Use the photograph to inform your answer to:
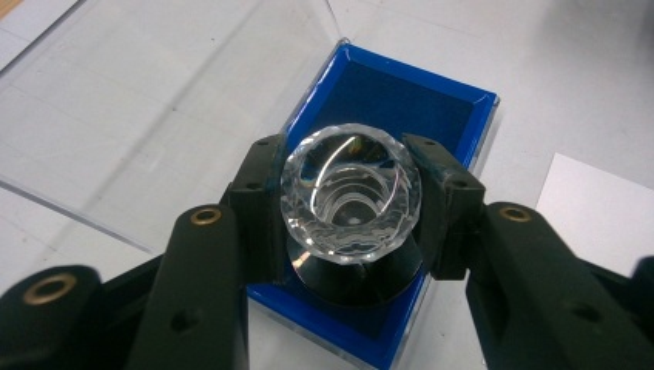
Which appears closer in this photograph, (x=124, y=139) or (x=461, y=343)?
(x=461, y=343)

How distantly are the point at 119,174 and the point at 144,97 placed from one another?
4.9 cm

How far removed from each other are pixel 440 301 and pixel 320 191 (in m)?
0.078

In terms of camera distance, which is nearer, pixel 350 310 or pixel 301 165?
pixel 301 165

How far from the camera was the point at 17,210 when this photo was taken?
0.546 feet

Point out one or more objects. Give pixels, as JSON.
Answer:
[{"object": "clear faceted stamp handle", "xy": [350, 173]}]

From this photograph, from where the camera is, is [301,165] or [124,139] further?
[124,139]

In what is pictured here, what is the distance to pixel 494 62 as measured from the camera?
186 mm

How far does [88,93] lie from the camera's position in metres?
0.195

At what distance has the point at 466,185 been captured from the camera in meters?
0.082

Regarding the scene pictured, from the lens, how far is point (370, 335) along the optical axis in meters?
0.121

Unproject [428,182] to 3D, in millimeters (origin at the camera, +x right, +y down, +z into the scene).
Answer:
(28, -1, 93)

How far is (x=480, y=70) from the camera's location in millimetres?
184

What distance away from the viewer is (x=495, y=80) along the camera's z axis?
0.181 m

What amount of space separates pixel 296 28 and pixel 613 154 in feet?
0.597

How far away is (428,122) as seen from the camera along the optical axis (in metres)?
0.156

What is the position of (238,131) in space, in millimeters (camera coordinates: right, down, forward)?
(-47, -28, 178)

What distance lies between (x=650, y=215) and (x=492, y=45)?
0.373ft
